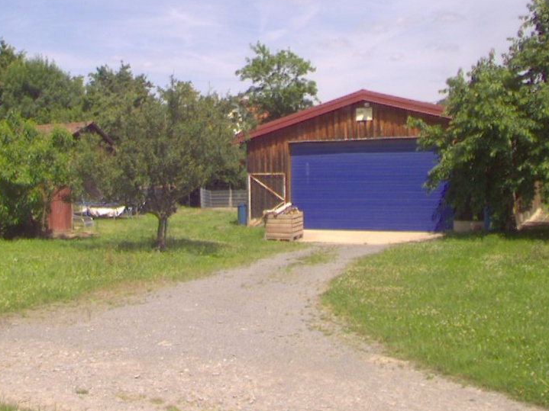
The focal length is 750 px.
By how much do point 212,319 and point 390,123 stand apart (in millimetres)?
18281

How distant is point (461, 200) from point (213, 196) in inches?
1182

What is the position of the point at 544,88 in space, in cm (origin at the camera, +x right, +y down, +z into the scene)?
(710, -305, 2130)

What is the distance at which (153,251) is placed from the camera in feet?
59.8

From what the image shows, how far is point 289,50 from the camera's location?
62.4 m

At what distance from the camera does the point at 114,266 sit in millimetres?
15751

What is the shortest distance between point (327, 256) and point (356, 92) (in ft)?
30.3

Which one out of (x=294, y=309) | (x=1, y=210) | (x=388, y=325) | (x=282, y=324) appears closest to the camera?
(x=388, y=325)

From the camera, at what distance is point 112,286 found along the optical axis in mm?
13742

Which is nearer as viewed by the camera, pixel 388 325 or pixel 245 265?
pixel 388 325

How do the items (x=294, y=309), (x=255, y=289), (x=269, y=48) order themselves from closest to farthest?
(x=294, y=309) < (x=255, y=289) < (x=269, y=48)

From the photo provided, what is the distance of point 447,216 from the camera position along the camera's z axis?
1078 inches

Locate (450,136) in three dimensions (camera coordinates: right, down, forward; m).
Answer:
(5.02, -1.96, 22.80)

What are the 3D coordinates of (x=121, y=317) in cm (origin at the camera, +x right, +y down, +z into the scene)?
(-225, 157, 1073)

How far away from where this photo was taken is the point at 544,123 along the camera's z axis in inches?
841

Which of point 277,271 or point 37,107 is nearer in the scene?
point 277,271

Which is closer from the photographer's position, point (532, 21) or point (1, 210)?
point (1, 210)

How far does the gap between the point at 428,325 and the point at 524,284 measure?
3.80 m

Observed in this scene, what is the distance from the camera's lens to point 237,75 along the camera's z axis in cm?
6122

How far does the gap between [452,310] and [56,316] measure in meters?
5.59

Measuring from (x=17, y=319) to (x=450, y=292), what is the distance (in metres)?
6.51

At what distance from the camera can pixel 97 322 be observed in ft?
34.3

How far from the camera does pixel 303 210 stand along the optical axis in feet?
96.0
